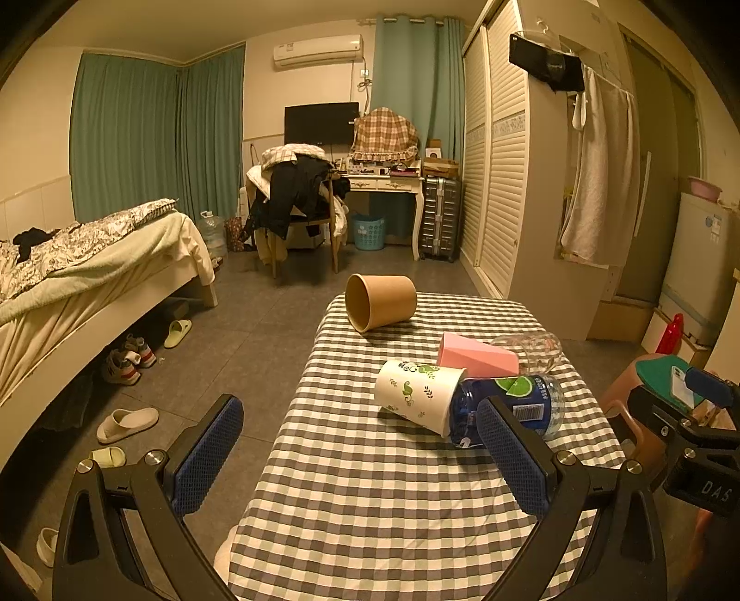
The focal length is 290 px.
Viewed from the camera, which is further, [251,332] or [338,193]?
[338,193]

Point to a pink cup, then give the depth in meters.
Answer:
[477,356], 0.291 meters

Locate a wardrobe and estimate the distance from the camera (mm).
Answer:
(509, 185), 1270 mm

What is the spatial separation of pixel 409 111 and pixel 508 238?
169.2 centimetres

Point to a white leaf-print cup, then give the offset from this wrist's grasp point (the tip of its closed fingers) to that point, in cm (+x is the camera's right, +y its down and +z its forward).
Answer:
[419,395], offset (5.5, 3.7, 11.7)

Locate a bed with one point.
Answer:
(83,278)

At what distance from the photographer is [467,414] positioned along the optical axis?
221 millimetres

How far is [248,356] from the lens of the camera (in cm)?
119.2

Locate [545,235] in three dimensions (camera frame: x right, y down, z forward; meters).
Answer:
(0.845, -0.370, 1.055)

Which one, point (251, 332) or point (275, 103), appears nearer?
point (251, 332)

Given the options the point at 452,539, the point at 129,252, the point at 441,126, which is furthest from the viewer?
the point at 441,126

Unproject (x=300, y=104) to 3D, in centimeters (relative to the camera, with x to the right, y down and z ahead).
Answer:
(-56.7, -207.9, 217.2)

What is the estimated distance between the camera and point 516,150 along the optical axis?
113.6cm

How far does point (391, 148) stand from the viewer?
2.161 m

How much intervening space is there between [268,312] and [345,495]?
1.435m

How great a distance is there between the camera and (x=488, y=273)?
5.649ft

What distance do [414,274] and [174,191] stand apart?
294.0cm

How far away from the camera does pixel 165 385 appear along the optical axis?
0.978 metres

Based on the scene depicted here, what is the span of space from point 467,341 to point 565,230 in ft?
3.809

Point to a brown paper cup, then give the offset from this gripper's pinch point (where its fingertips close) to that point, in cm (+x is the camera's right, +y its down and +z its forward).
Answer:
(380,302), offset (3.1, -5.6, 27.4)

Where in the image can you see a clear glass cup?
(532,352)

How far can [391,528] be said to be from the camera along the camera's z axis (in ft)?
0.581

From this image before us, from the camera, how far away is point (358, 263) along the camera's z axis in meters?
2.249
